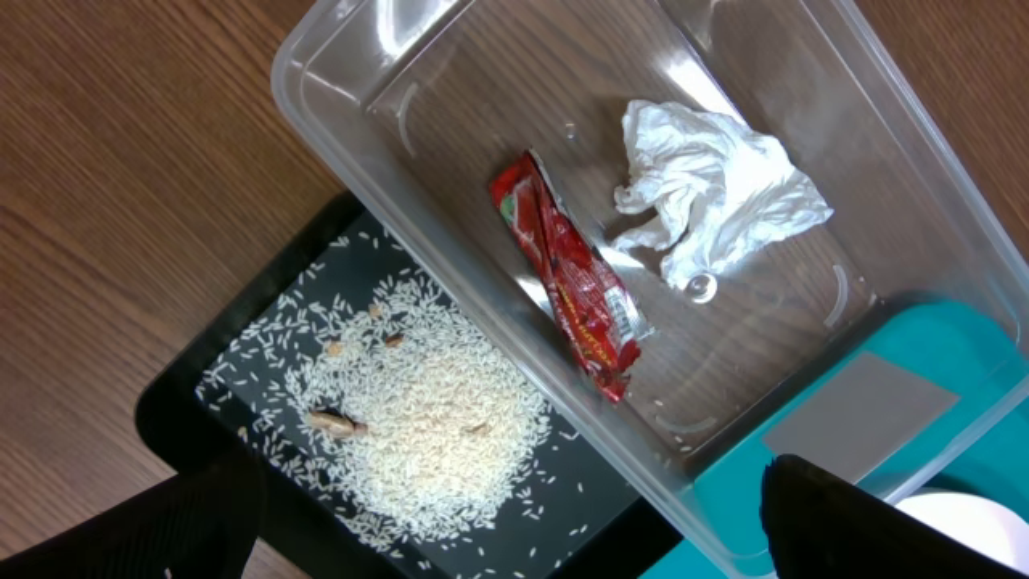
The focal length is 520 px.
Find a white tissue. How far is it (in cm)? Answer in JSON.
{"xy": [724, 185], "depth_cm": 24.6}
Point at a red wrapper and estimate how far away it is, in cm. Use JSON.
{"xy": [598, 319], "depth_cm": 29.0}
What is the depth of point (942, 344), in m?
0.33
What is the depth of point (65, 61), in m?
0.27
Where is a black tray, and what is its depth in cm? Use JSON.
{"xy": [187, 427], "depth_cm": 29.6}
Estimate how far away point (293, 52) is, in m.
0.19
